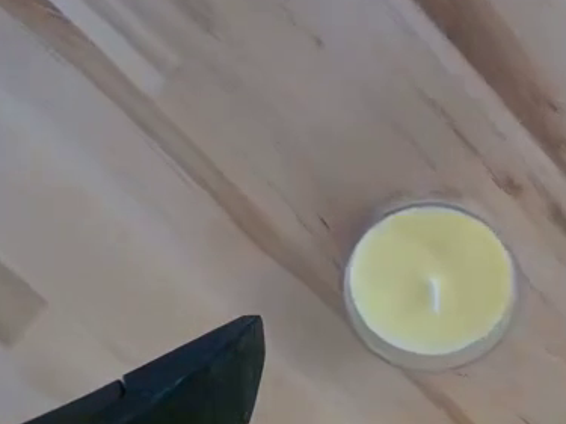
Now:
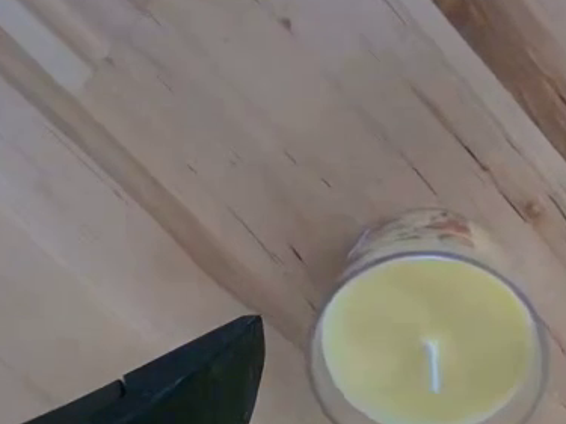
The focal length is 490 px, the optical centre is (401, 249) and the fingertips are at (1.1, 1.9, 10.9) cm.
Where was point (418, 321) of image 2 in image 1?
[423, 263]
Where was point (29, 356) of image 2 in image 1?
[105, 315]
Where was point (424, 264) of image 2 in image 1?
[428, 214]
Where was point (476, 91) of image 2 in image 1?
[468, 92]
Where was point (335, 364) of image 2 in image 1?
[360, 301]
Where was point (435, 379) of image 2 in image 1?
[436, 307]
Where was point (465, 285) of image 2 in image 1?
[460, 233]
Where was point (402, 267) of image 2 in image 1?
[410, 217]
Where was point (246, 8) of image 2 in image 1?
[287, 29]
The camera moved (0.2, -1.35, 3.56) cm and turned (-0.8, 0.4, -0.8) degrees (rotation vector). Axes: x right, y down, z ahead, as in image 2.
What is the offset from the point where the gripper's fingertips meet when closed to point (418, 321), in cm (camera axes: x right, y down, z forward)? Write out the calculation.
Same point in image 1: (423, 263)
Lens distortion: small
Without the rotation = (423, 263) rotated by (0.8, -0.4, 0.8) degrees = (419, 256)
Parallax in y = 256 - 321 = -65 px
Pixels from centre = 256 - 249 = 7 px
Depth = (focal length * move down - pixels from centre * move ahead) / parallax = (490 * (-1.35) - 7 * 3.56) / (-65) = (-661.5 - 24.92) / (-65) = -686.42 / (-65) = 10.6 cm
Right of the camera = (x - centre x) * depth / focal length = (418 - 401) * 10.6 / 490 = 0.4 cm
Down from the camera = (y - centre y) * depth / focal length = (321 - 249) * 10.6 / 490 = 1.6 cm
From the fingertips = (right, down, depth) - fingertips = (0.4, 1.6, 10.6) - (1.1, 1.9, 10.9) = (-0.7, -0.3, -0.3) cm
Between the fingers? yes
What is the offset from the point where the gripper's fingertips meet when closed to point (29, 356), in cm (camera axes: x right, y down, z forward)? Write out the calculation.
Same point in image 1: (105, 315)
Lens distortion: small
Without the rotation = (105, 315) rotated by (0.8, -0.4, 0.8) degrees = (100, 304)
Parallax in x = 100 - 29 = 71 px
Pixels from centre = 100 - 401 = -301 px
Depth = (focal length * move right - pixels from centre * move ahead) / parallax = (490 * 0.2 - (-301) * 3.56) / 71 = (98 - (-1071.56)) / 71 = 1169.56 / 71 = 16.5 cm
Right of the camera: about -12.7 cm
Down from the camera: about 3.7 cm
From the fingertips = (right, down, depth) - fingertips = (-12.7, 3.7, 16.5) - (1.1, 1.9, 10.9) = (-13.8, 1.8, 5.6) cm
Between the fingers? no
